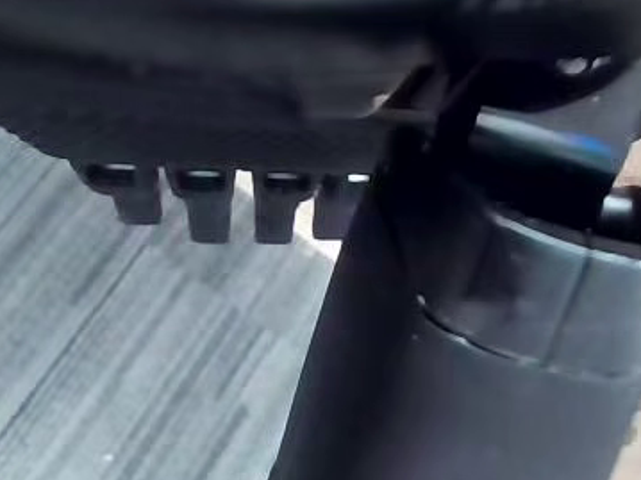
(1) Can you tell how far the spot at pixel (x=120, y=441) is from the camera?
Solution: The depth is 53.1 centimetres.
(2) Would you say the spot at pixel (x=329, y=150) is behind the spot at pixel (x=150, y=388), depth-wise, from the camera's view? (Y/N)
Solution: N
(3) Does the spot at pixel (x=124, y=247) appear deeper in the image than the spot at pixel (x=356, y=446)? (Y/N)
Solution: Y
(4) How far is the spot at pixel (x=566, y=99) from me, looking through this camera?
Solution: Roughly 5.4 centimetres.
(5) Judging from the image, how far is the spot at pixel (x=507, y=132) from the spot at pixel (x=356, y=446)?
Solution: My estimate is 3.2 centimetres.
